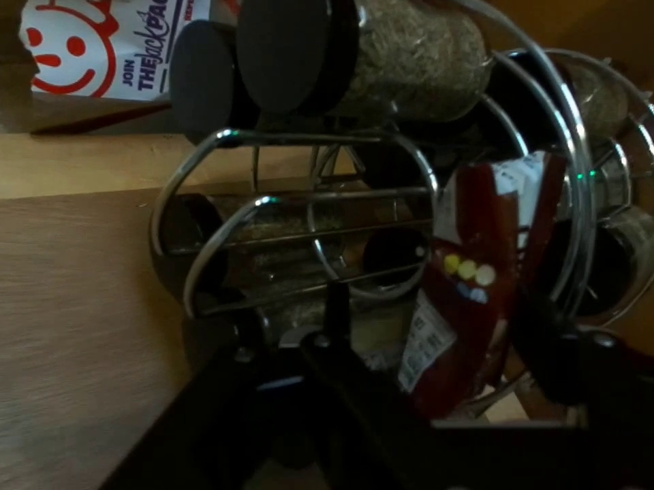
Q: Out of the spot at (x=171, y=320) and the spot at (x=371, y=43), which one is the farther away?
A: spot at (x=171, y=320)
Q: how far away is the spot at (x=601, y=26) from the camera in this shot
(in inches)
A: 12
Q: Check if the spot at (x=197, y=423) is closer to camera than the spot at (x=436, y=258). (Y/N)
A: Y.
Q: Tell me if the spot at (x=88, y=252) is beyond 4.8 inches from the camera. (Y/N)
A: Y.
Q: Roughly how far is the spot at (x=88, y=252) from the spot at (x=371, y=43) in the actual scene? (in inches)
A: 7
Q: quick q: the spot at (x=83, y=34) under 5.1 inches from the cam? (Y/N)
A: N.
